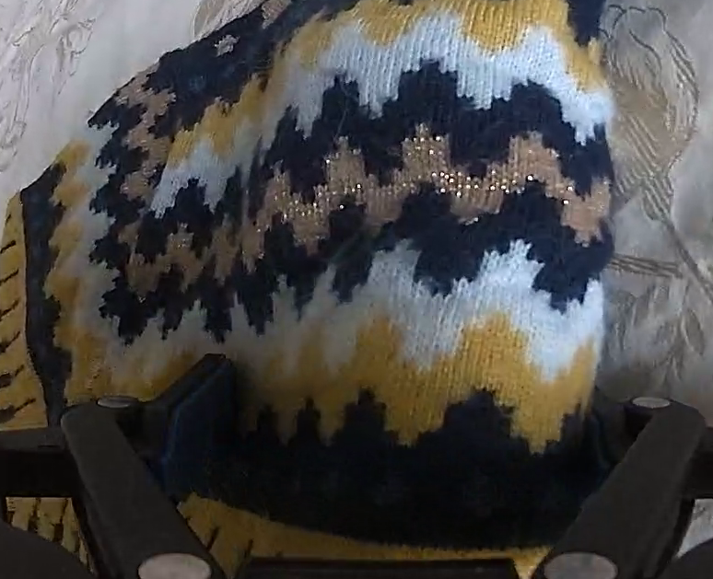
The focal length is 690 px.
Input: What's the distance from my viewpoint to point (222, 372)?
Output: 12.1 cm
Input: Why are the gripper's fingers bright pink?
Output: They aren't pink; they're black.
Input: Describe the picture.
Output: A black gripper is at a knitted item with yellow, navy, pale blue and tan zigzag bands, lying on a pale fabric with a floral design.
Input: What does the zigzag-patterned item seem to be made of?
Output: It seems to be made of knitted yarn.
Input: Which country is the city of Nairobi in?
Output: Kenya
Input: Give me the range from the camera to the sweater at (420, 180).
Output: 10.7 cm
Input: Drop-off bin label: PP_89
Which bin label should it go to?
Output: PP_89
